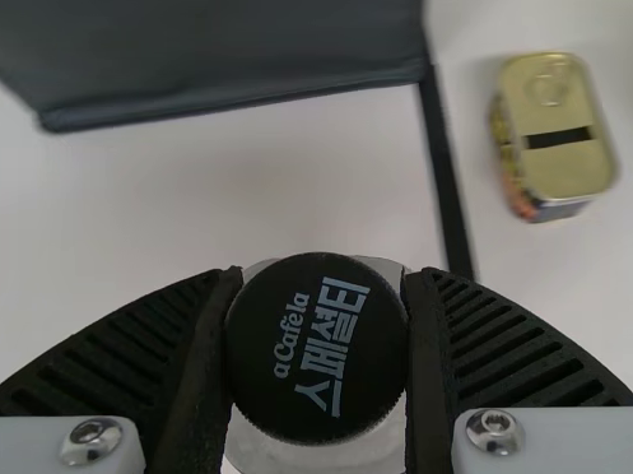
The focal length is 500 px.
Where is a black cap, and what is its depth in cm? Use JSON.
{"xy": [316, 325], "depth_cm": 9.6}
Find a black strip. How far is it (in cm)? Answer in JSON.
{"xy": [455, 240], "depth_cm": 33.7}
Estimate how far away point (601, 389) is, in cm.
7.7
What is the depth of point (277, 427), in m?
0.095
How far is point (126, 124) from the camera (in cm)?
37.7
